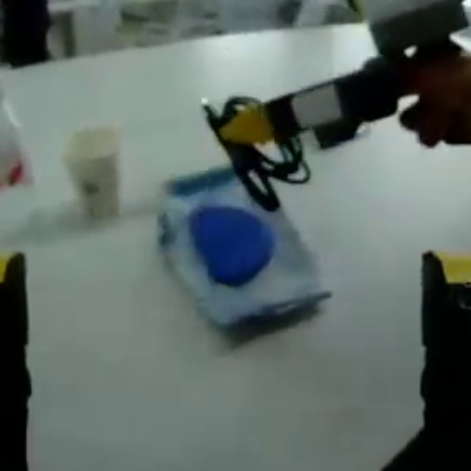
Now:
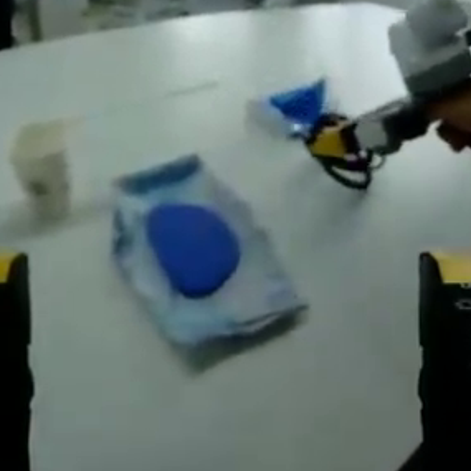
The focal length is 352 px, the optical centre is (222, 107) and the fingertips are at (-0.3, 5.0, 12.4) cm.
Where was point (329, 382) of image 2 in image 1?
[348, 361]
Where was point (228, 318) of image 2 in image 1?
[260, 303]
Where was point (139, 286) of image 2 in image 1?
[182, 276]
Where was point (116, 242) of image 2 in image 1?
[161, 237]
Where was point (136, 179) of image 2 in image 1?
[180, 182]
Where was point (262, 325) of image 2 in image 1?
[290, 308]
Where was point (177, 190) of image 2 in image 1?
[218, 194]
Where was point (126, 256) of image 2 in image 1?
[170, 250]
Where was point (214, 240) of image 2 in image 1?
[249, 237]
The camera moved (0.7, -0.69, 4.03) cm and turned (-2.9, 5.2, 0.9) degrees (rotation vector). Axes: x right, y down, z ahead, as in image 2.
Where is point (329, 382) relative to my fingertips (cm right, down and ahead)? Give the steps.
Match in image 1: (348, 361)
Lens distortion: too large to triangulate
Estimated depth ≈ 17.5 cm
Right of the camera ≈ 7.3 cm
Down from the camera ≈ 18.6 cm
Offset = (right, down, depth) − fingertips = (7.3, 18.6, 17.5) − (-0.3, 5.0, 12.4) = (7.6, 13.6, 5.1) cm
Between the fingers? no
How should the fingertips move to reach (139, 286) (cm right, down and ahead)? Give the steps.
Match in image 1: (182, 276)
Lens distortion: too large to triangulate
Estimated depth ≈ 24.9 cm
Right of the camera ≈ -6.6 cm
Down from the camera ≈ 14.3 cm
Offset = (right, down, depth) − fingertips = (-6.6, 14.3, 24.9) − (-0.3, 5.0, 12.4) = (-6.3, 9.3, 12.5) cm
Between the fingers? no
